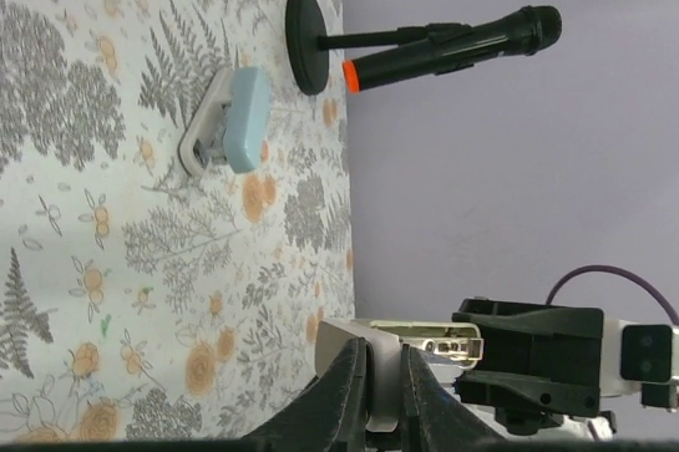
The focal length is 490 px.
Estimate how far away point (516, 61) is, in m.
0.776
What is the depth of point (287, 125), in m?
0.539
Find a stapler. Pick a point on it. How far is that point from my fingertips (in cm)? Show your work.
Where the fingertips would meet: pixel (384, 351), depth ≈ 14.9 cm
Stapler: pixel (226, 135), depth ≈ 33.9 cm
Ahead = object depth - fingertip depth = 33.9 - 14.9 = 19.0 cm
Right of the fingertips ≈ -11.2 cm
Down from the fingertips ≈ -12.8 cm
Total distance = √(ahead² + right² + down²) = √(19.0² + (-11.2)² + (-12.8)²) = 25.5 cm
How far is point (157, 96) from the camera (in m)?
0.318
